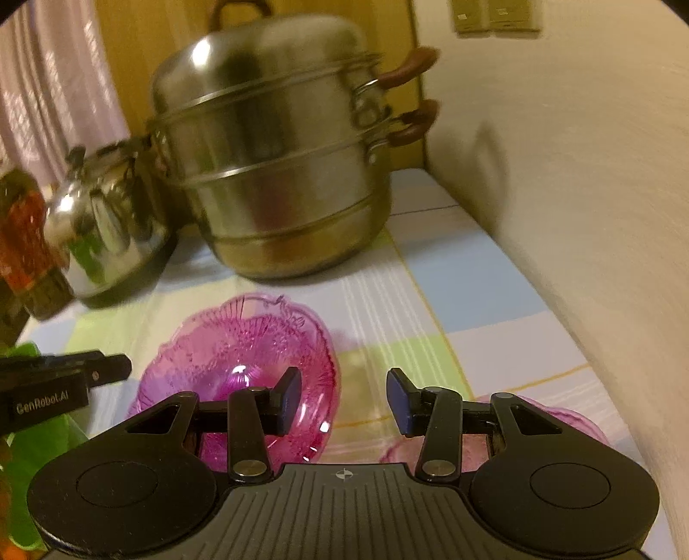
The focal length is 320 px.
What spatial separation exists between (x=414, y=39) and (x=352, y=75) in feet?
1.00

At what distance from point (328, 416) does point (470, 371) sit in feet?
0.42

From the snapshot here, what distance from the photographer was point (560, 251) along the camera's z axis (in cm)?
25.8

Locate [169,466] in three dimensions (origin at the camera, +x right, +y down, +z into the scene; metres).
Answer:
(-0.036, 0.034, 0.052)

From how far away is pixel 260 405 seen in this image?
0.300ft

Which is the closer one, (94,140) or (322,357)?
(322,357)

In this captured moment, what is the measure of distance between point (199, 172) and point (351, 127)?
6.10 inches

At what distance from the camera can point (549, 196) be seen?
25.4 centimetres

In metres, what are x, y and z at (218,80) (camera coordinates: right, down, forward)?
(-0.111, -0.192, 0.220)

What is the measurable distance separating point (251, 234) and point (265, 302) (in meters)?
0.09

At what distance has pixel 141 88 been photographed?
0.37 m

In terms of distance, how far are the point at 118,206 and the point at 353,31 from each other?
0.38m

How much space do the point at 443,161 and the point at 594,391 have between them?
0.42m

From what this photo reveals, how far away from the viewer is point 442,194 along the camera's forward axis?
0.48 metres

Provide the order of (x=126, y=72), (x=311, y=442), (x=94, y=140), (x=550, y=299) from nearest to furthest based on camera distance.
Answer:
(x=311, y=442) < (x=550, y=299) < (x=126, y=72) < (x=94, y=140)

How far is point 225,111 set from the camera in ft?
0.76

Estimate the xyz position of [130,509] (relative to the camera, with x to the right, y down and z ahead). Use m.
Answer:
(-0.037, 0.037, 0.038)

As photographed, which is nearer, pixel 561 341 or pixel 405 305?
pixel 561 341

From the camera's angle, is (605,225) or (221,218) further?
(221,218)

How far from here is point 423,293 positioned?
327 mm

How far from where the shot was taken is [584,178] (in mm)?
198

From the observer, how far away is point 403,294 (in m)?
0.33

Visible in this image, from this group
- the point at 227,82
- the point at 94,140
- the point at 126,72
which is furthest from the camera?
the point at 94,140
